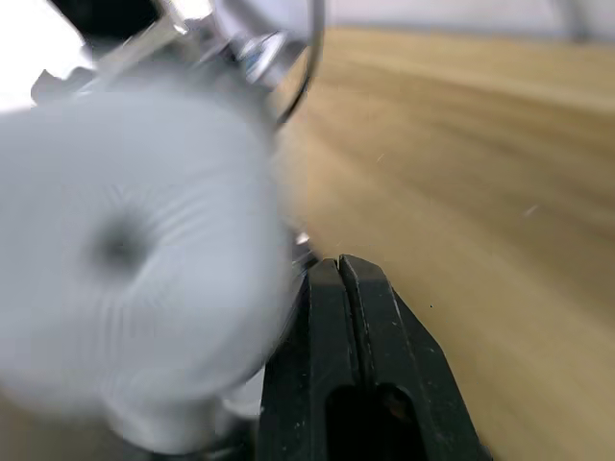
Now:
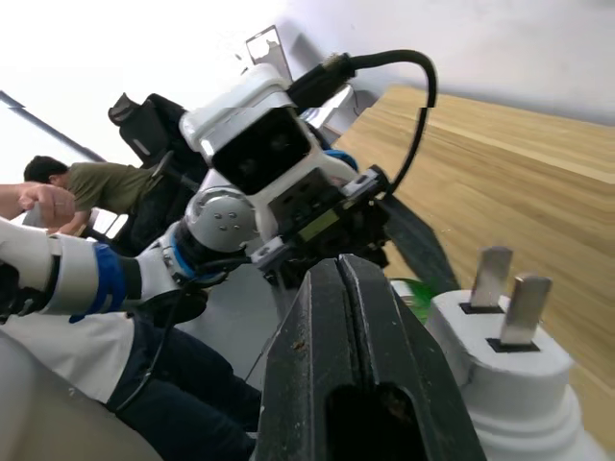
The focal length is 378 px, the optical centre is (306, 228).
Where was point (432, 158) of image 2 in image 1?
[362, 94]
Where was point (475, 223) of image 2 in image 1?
[401, 148]
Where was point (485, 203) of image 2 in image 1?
[409, 128]
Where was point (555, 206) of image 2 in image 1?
[470, 122]
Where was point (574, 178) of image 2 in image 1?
[485, 93]
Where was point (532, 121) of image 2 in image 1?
[449, 44]
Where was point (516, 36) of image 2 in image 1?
out of view
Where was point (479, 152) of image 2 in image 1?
[402, 81]
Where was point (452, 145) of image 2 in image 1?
[378, 78]
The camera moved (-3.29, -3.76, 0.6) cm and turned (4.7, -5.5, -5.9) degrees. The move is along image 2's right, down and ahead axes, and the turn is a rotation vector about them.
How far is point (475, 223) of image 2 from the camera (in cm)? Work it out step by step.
Match in image 1: (401, 148)
Lens distortion: small
Corrected for the turn = (401, 148) rotated by (-4.7, 5.5, 5.9) degrees = (445, 190)
Parallax in y = 190 − 223 = -33 px
Pixels from centre = 190 − 228 = -38 px
Depth = (focal length × move down − pixels from centre × move ahead) / parallax = (378 × (-3.76) − (-38) × 0.6) / (-33) = (-1421.28 − (-22.8)) / (-33) = -1398.48 / (-33) = 42.4 cm
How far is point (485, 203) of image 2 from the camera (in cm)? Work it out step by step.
Match in image 1: (409, 128)
Lens distortion: small
Corrected for the turn = (409, 128) rotated by (-4.7, 5.5, 5.9) degrees = (455, 171)
Parallax in y = 171 − 203 = -32 px
Pixels from centre = 171 − 228 = -57 px
Depth = (focal length × move down − pixels from centre × move ahead) / parallax = (378 × (-3.76) − (-57) × 0.6) / (-32) = (-1421.28 − (-34.2)) / (-32) = -1387.08 / (-32) = 43.3 cm
